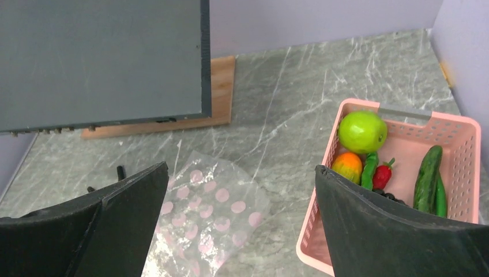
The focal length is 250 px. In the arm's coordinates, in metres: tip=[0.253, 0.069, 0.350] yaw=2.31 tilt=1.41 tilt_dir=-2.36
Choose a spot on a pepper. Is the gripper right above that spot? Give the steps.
Pepper: at (382, 175)
Going straight down, the gripper lands at: (298, 244)
Error right in the image ≈ 0.156 m
Error up in the image ≈ 0.101 m
Image right, in the arm's axes = (cos(yaw), sin(yaw)) = (cos(2.31), sin(2.31)) = (-0.674, 0.739)
Image up, in the arm's axes = (-sin(yaw), cos(yaw)) = (-0.739, -0.674)
Move = error right · image right + error up · image up = 0.156 · (-0.674, 0.739) + 0.101 · (-0.739, -0.674) = (-0.180, 0.047) m
Target = tip + move = (0.253, 0.069) + (-0.180, 0.047) = (0.073, 0.116) m
Length of the move = √((-0.180)² + 0.047²) = 0.186 m
Lined up (within 0.02 m)? 0.186 ≥ 0.02, so no
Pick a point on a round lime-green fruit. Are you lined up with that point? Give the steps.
Round lime-green fruit: at (362, 131)
Going straight down, the gripper lands at: (298, 244)
Error right in the image ≈ 0.130 m
Error up in the image ≈ 0.162 m
Image right, in the arm's axes = (cos(yaw), sin(yaw)) = (cos(2.31), sin(2.31)) = (-0.674, 0.739)
Image up, in the arm's axes = (-sin(yaw), cos(yaw)) = (-0.739, -0.674)
Move = error right · image right + error up · image up = 0.130 · (-0.674, 0.739) + 0.162 · (-0.739, -0.674) = (-0.207, -0.013) m
Target = tip + move = (0.253, 0.069) + (-0.207, -0.013) = (0.046, 0.056) m
Length of the move = √((-0.207)² + (-0.013)²) = 0.207 m
Lined up (within 0.02 m)? 0.207 ≥ 0.02, so no
